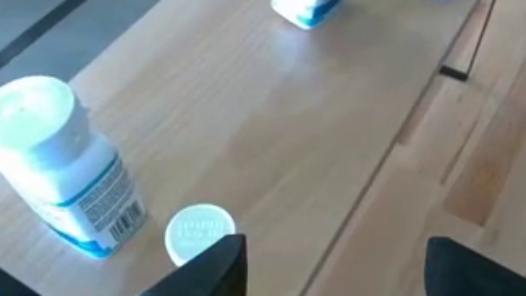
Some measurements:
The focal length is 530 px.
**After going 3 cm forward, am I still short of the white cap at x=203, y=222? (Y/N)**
Y

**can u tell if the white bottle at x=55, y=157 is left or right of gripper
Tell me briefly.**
Left.

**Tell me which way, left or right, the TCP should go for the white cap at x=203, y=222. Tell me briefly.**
left

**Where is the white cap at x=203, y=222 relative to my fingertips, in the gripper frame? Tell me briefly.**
Shift 4.6 cm left, 2.9 cm down and 8.1 cm forward.

